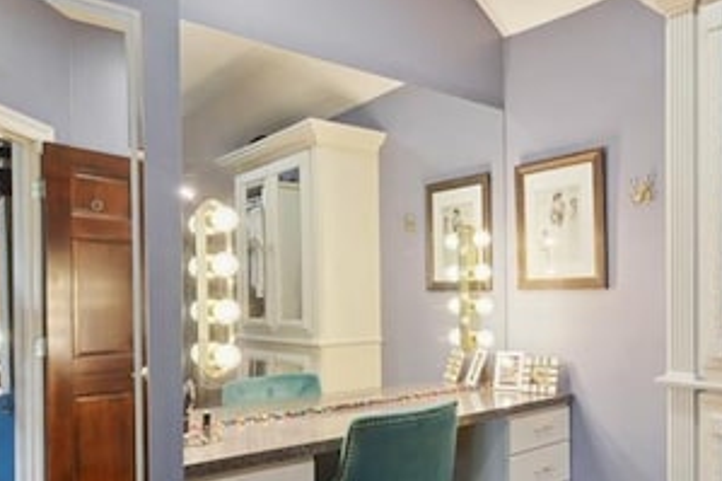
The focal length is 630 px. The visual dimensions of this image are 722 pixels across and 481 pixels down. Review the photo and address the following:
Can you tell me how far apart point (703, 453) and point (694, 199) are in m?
0.83

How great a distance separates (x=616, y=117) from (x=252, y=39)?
1.52m

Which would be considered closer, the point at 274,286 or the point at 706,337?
the point at 706,337

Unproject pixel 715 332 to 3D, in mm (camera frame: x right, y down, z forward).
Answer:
(1137, 290, 1843)

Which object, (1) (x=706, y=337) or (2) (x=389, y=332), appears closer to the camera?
(1) (x=706, y=337)

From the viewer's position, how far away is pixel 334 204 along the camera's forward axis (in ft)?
9.22

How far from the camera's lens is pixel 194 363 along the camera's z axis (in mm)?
2257

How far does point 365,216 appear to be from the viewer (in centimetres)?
289

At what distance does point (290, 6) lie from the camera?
262cm

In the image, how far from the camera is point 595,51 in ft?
9.17

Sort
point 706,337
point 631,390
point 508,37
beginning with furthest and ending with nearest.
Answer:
point 508,37 → point 631,390 → point 706,337

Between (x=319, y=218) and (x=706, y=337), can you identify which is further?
(x=319, y=218)

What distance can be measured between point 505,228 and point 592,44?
0.93 m

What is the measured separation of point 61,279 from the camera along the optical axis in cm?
182

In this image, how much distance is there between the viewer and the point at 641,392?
98.8 inches

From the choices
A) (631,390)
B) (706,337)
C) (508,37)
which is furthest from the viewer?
(508,37)

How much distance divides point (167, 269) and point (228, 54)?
912 millimetres

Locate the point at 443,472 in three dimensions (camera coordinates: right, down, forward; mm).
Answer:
(300, 831, 2183)

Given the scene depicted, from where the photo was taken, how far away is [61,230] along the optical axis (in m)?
1.85

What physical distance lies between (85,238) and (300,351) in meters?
1.06

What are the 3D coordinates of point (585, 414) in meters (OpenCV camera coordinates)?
(1.05, 0.81, 2.75)

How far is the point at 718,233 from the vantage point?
1.86 metres

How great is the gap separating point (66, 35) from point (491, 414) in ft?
6.25
